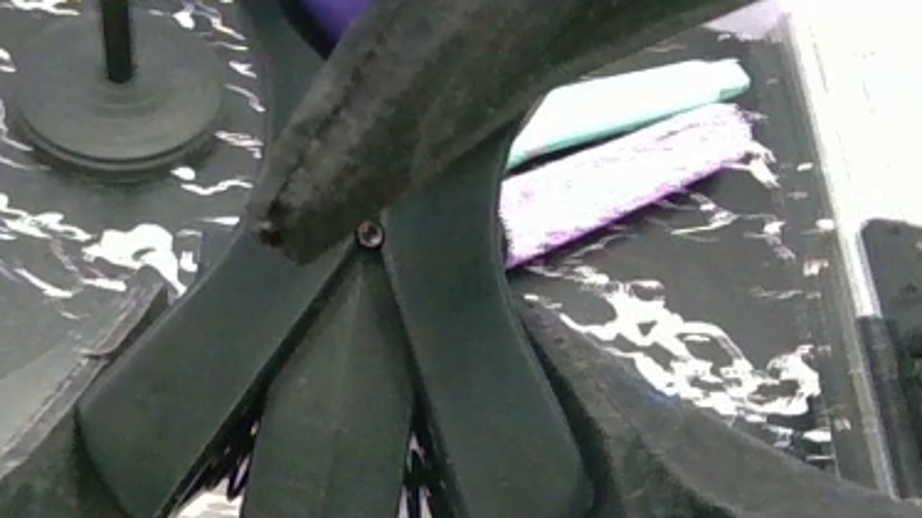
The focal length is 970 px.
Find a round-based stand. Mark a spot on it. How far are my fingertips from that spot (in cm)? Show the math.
Where the fingertips would meet: at (336, 316), depth ≈ 14.9 cm
Round-based stand: at (112, 129), depth ≈ 49.3 cm
Ahead = object depth - fingertip depth = 49.3 - 14.9 = 34.4 cm
Right of the fingertips ≈ -11.9 cm
Down from the fingertips ≈ -5.3 cm
Distance = √(ahead² + right² + down²) = √(34.4² + (-11.9)² + (-5.3)²) = 36.8 cm
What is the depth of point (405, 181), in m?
0.074
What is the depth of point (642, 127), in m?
0.556
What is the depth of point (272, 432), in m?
0.102
